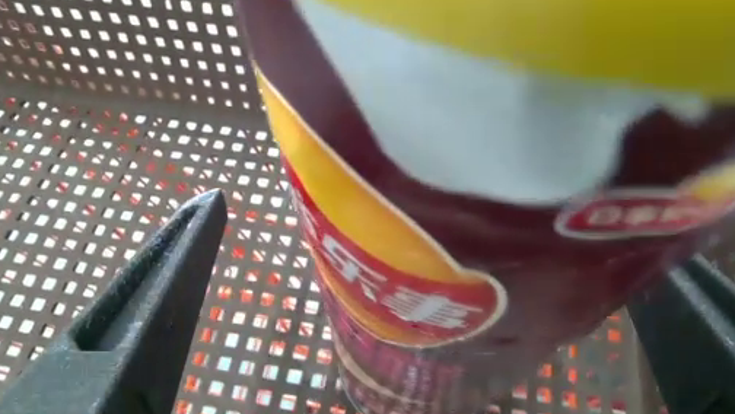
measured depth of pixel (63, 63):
10.8 inches
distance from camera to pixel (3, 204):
9.9 inches
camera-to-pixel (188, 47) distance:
10.1 inches
